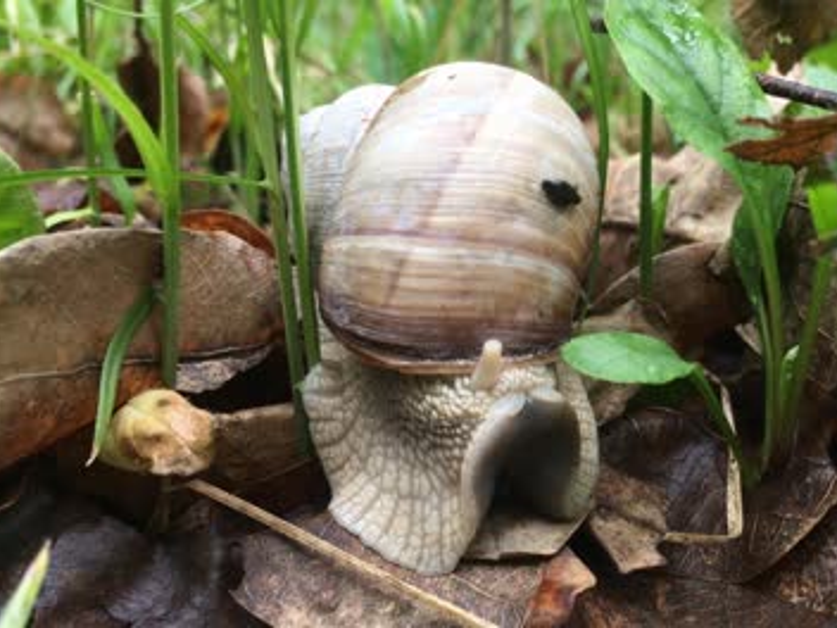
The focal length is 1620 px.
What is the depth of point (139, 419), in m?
0.173
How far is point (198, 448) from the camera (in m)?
0.175
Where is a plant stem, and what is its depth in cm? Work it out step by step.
Location: (647, 201)
Endpoints: (645, 93), (645, 298)
Size in pixels = 298 − 93 = 205 px
Physical size ≈ 2.5 cm
Distance from the camera = focal length × physical size / size in pixels = 1620 × 2.5 / 205 = 19.8 cm
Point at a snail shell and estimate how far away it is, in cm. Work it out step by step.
Location: (460, 222)
Endpoints: (393, 367), (529, 77)
Size in pixels = √((529 − 393)² + (367 − 77)²) = 320 px
Physical size ≈ 3.8 cm
Distance from the camera = focal length × physical size / size in pixels = 1620 × 3.8 / 320 = 19.2 cm
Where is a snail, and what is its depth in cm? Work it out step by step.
Location: (450, 305)
Endpoints: (441, 572), (460, 63)
Size in pixels = √((460 − 441)² + (572 − 63)²) = 509 px
Physical size ≈ 6.1 cm
Distance from the camera = focal length × physical size / size in pixels = 1620 × 6.1 / 509 = 19.4 cm
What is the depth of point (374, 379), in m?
0.200
